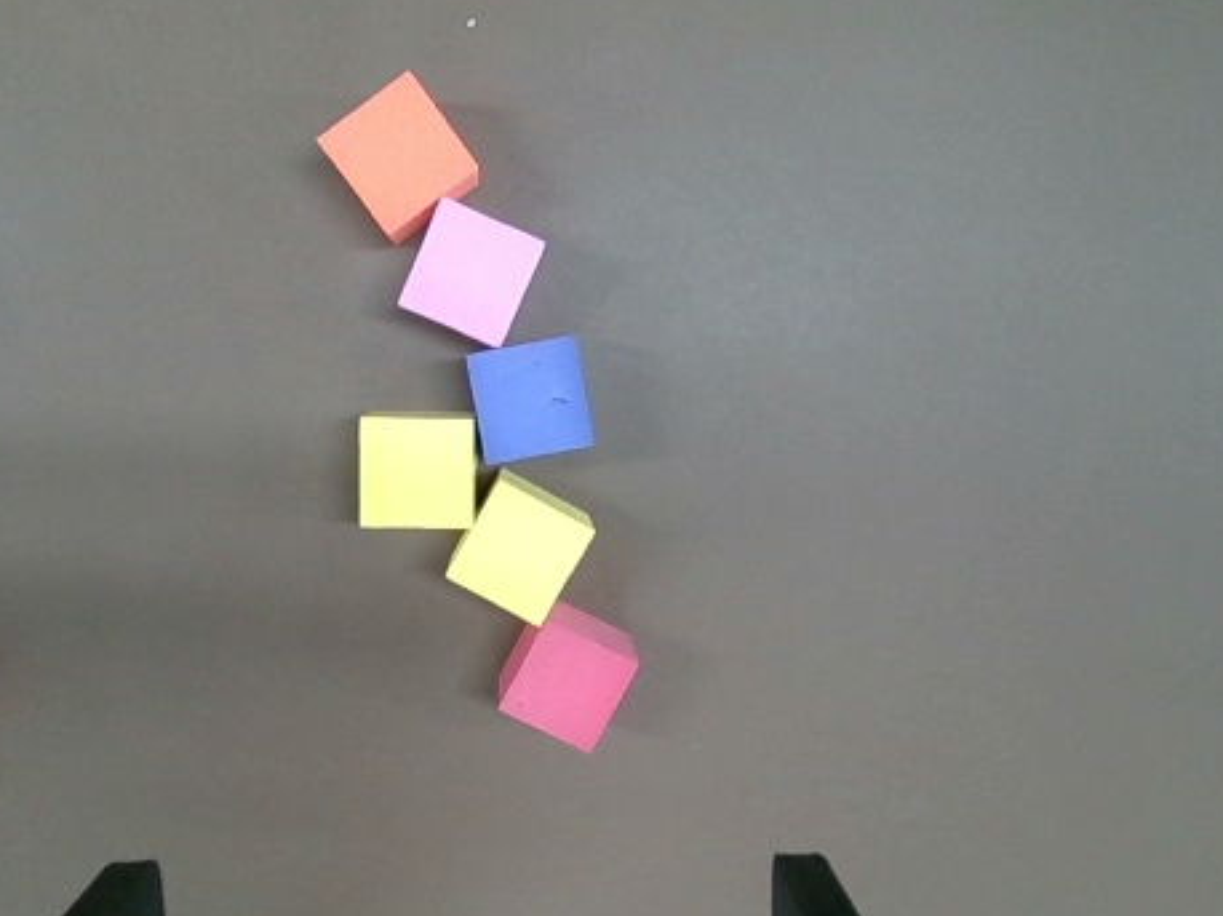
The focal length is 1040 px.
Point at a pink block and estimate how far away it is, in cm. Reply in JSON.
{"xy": [473, 263], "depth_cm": 53.9}
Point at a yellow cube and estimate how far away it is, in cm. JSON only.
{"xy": [527, 538], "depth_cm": 56.1}
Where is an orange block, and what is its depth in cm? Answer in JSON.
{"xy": [399, 150], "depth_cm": 52.6}
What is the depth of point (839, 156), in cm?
58.6
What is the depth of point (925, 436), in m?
0.611
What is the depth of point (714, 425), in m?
0.610
